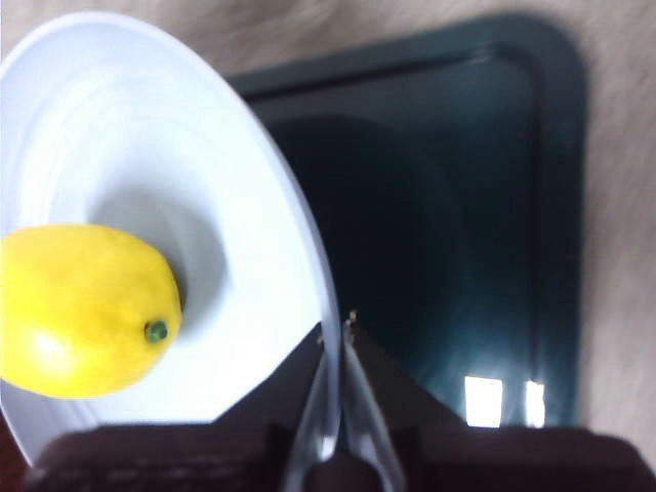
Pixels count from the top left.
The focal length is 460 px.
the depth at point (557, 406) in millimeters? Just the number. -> 141
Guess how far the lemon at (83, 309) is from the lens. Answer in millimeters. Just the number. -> 147
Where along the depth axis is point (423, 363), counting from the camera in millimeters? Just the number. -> 162
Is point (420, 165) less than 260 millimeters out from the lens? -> yep
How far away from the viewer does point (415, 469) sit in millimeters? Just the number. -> 61
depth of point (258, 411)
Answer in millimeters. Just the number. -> 83
